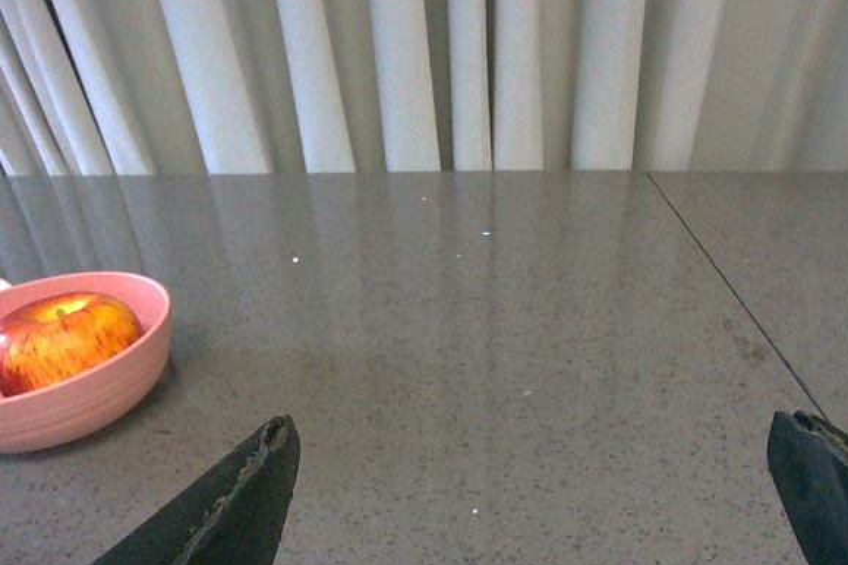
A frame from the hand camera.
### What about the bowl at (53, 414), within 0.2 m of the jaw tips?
nope

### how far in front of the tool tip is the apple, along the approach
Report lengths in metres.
0.161 m

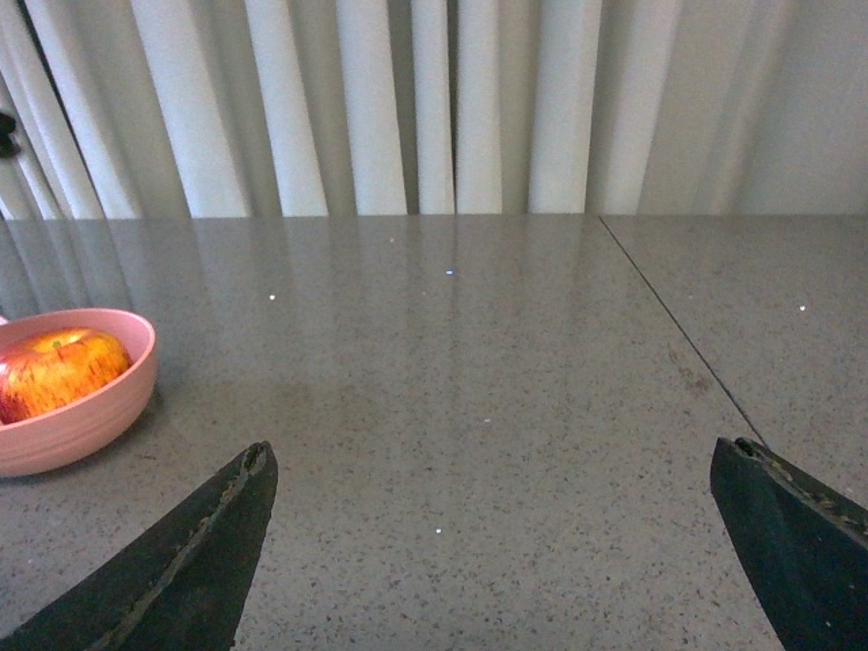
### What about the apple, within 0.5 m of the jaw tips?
yep

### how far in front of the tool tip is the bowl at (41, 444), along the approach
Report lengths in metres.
0.119 m

